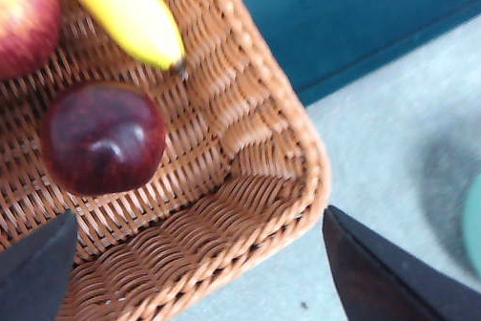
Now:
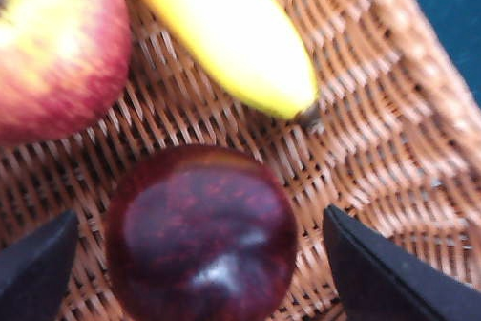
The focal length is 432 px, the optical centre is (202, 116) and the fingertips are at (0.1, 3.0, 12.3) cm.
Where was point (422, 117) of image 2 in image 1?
[244, 66]
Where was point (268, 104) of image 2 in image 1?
[153, 59]
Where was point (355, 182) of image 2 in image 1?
[216, 118]
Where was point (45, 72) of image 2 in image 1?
[4, 22]
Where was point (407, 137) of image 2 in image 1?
[238, 81]
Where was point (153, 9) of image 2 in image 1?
out of view
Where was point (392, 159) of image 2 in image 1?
[233, 97]
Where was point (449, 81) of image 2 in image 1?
[257, 43]
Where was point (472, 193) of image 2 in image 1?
[272, 111]
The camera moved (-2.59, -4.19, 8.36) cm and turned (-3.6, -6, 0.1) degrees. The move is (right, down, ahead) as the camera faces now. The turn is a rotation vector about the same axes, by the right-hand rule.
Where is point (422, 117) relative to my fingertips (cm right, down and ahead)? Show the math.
In image 1: (244, 66)
Lens distortion: small
With the camera's turn undone = (244, 66) rotated by (3.6, 6, -0.1) degrees = (291, 37)
Disparity in x = 291 - 422 = -131 px
Pixels from centre = 291 - 202 = 89 px
Depth = (focal length · move right - pixels from centre · move ahead) / disparity = (432 · (-2.59) - 89 · 8.36) / (-131) = (-1118.88 - 744.04) / (-131) = -1862.92 / (-131) = 14.2 cm
Right of the camera = (x - centre x) · depth / focal length = (422 - 202) · 14.2 / 432 = 7.2 cm
Down from the camera = (y - centre y) · depth / focal length = (117 - 116) · 14.2 / 432 = 0.0 cm
Offset = (right, down, depth) - fingertips = (7.2, 0.0, 14.2) - (0.1, 3.0, 12.3) = (7.1, -3.0, 1.9) cm
Would closing now pinch that exact spot? no
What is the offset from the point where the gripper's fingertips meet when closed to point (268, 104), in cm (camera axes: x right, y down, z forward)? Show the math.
In image 1: (153, 59)
Lens distortion: small
With the camera's turn undone = (153, 59) rotated by (3.6, 6, -0.1) degrees = (198, 32)
Disparity in y = 32 - 104 = -72 px
Pixels from centre = 32 - 116 = -84 px
Depth = (focal length · move down - pixels from centre · move ahead) / disparity = (432 · (-4.19) - (-84) · 8.36) / (-72) = (-1810.08 - (-702.24)) / (-72) = -1107.84 / (-72) = 15.4 cm
Right of the camera = (x - centre x) · depth / focal length = (268 - 202) · 15.4 / 432 = 2.4 cm
Down from the camera = (y - centre y) · depth / focal length = (104 - 116) · 15.4 / 432 = -0.4 cm
Offset = (right, down, depth) - fingertips = (2.4, -0.4, 15.4) - (0.1, 3.0, 12.3) = (2.3, -3.4, 3.1) cm
Would closing now pinch that exact spot? no
